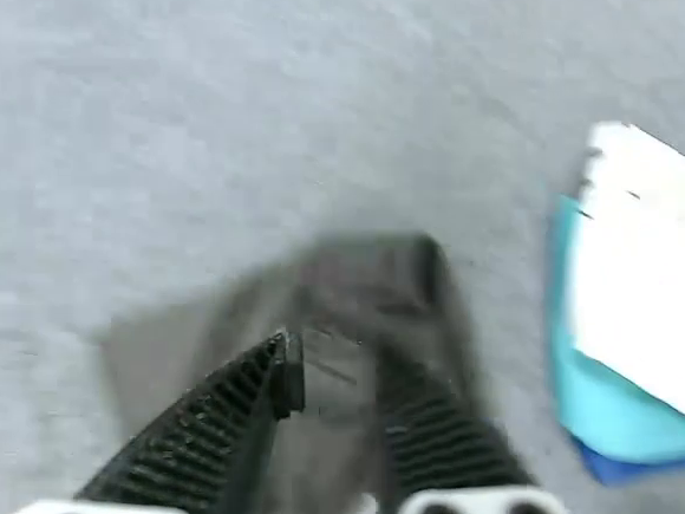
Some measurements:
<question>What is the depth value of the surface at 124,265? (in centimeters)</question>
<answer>26.7 centimeters.</answer>
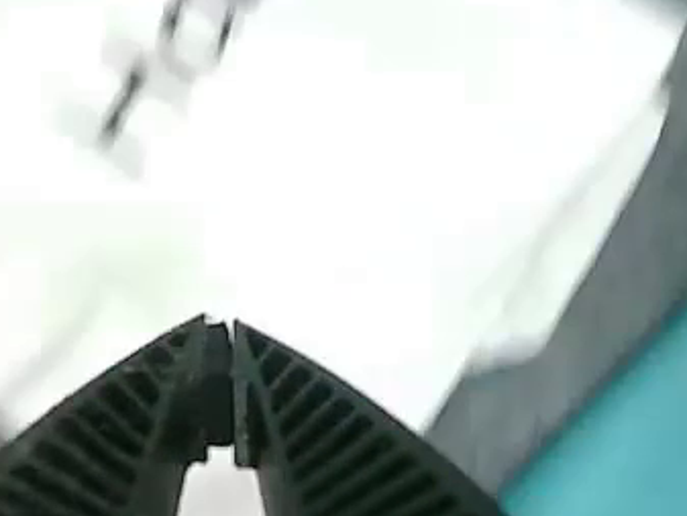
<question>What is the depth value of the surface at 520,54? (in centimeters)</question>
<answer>19.1 centimeters.</answer>
